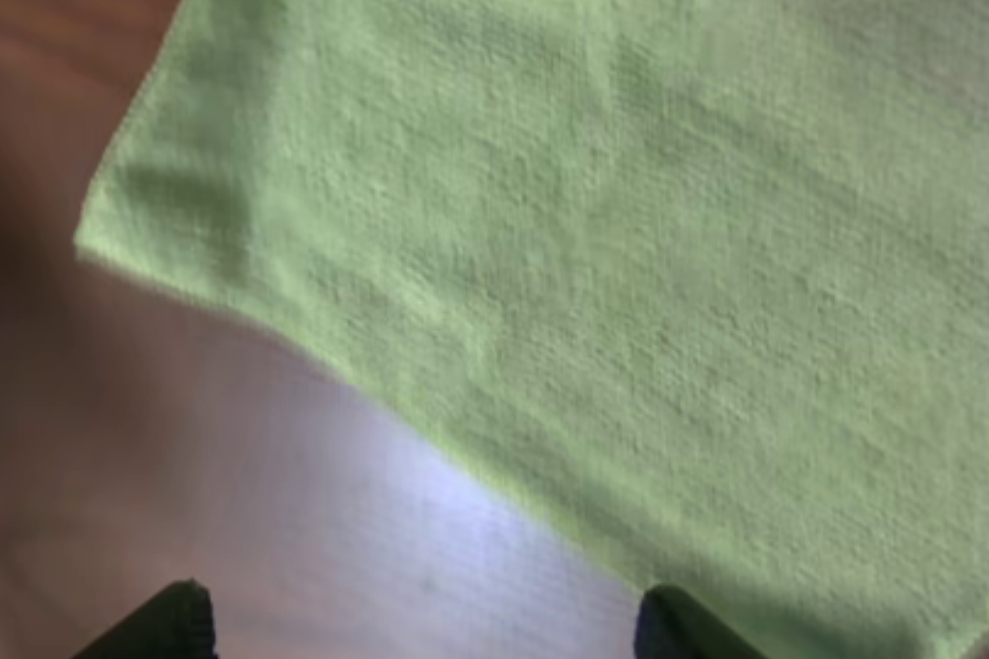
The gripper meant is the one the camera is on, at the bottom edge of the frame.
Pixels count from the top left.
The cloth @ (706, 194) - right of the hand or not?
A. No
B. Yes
B
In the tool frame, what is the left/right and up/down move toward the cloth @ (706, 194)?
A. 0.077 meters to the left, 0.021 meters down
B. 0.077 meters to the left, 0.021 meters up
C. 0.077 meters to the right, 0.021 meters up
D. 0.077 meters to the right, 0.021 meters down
C
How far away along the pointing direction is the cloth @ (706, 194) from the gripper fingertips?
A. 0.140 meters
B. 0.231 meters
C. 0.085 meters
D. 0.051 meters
A
